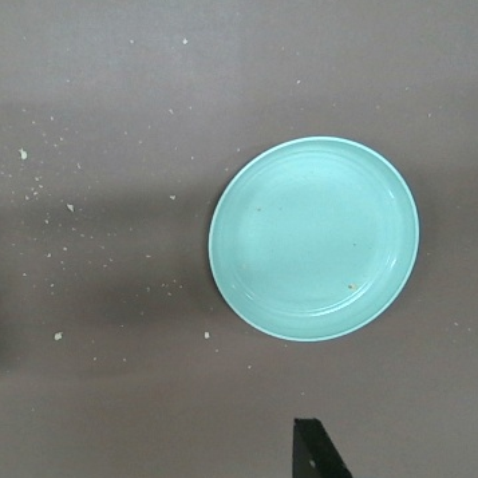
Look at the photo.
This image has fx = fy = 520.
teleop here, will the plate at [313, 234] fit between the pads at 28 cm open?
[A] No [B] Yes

B

